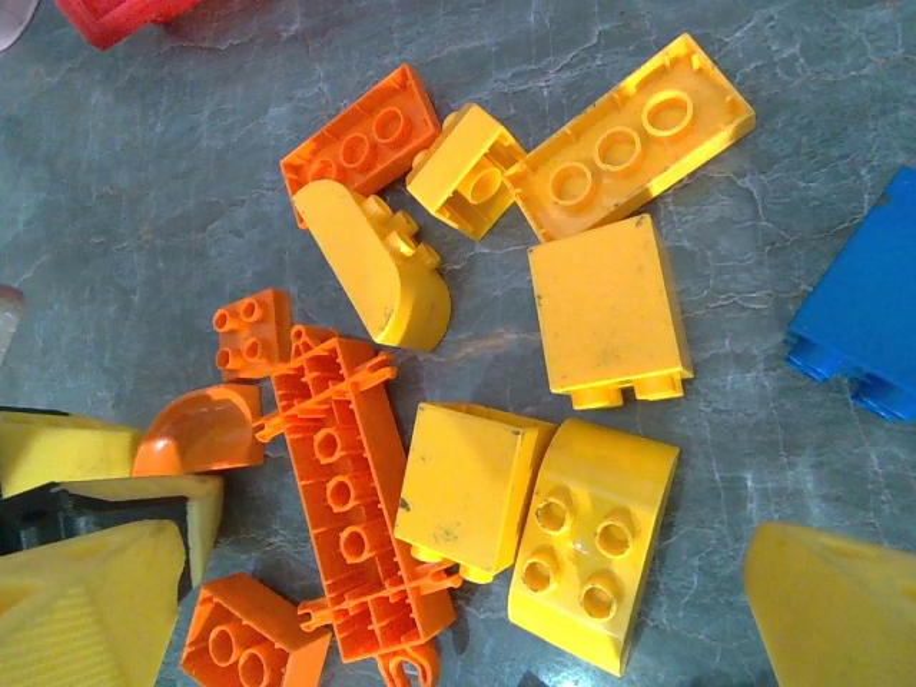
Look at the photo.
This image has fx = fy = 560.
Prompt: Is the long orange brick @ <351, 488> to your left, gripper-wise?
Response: Yes

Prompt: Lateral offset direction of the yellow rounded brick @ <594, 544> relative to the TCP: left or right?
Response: Right

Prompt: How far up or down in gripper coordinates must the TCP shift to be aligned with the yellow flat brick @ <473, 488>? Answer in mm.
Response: 27 millimeters down

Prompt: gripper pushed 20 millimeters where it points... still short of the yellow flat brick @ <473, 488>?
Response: Yes

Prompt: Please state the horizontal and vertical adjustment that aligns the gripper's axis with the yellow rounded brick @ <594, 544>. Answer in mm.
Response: 33 millimeters right / 36 millimeters down

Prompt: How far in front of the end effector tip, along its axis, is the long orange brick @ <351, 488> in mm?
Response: 68 millimeters

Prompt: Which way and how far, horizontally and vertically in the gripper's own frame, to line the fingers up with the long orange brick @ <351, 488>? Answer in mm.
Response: 36 millimeters left / 46 millimeters down

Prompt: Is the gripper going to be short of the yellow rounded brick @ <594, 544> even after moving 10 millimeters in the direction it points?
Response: Yes

